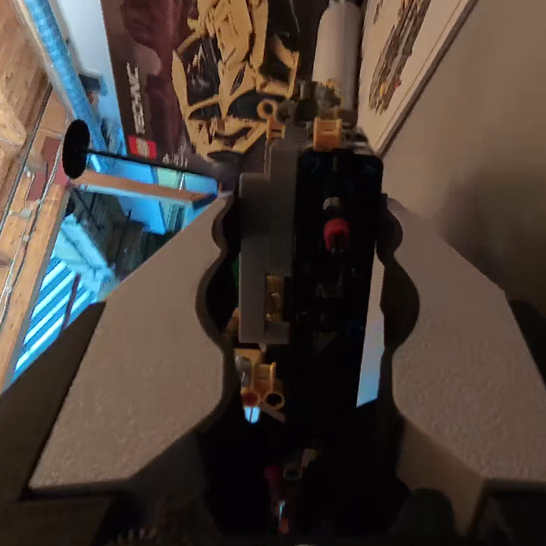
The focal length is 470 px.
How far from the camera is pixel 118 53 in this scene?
560 mm

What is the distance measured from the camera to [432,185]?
196 millimetres

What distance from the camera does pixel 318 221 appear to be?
0.437ft

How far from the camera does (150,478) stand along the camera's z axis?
0.07 meters

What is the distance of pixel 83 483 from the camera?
0.07 m

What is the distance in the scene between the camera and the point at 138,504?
0.07 m

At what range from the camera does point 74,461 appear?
0.07 metres
